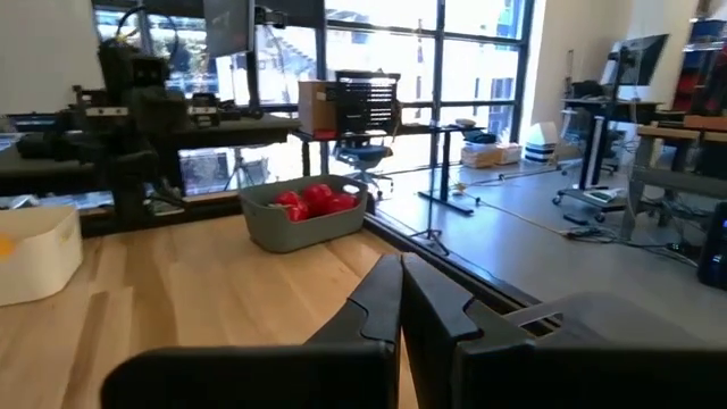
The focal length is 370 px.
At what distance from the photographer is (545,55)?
189.43 inches

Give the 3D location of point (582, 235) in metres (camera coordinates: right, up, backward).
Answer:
(1.683, -0.235, -2.907)

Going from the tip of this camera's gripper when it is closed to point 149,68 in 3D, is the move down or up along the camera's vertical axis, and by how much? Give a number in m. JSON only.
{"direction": "up", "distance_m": 0.214}

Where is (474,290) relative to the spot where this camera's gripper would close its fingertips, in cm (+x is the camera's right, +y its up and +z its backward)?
(11.8, -8.6, -34.6)

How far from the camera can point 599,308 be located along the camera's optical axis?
30.1 cm

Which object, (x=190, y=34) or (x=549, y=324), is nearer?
(x=549, y=324)

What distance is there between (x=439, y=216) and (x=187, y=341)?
10.217 feet

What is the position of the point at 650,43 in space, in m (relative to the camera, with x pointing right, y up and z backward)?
(2.103, 1.220, -2.736)

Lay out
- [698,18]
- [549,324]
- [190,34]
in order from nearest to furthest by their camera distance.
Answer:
[549,324] < [190,34] < [698,18]

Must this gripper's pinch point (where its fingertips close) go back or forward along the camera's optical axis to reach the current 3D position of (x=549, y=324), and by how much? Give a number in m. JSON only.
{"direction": "forward", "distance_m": 0.197}

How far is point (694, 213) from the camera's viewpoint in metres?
2.69

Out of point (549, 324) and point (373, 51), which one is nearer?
point (549, 324)

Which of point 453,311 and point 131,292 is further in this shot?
point 131,292

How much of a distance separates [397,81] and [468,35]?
2.50 metres

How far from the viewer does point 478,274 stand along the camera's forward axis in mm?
471

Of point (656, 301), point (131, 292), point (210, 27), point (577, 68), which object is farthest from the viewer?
point (577, 68)

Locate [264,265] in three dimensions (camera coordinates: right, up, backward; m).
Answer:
(-0.152, -0.085, -0.528)

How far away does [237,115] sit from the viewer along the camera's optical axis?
3.756 ft

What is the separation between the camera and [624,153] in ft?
13.13

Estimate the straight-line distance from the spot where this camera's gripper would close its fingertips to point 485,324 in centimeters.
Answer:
4.6

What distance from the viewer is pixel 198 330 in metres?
0.39

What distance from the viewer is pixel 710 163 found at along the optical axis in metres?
2.40

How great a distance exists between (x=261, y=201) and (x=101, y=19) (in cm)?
274.9

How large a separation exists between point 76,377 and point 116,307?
0.372ft

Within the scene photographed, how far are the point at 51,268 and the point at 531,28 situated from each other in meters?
5.57

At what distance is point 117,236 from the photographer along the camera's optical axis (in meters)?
0.63

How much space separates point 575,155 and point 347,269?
573.2 cm
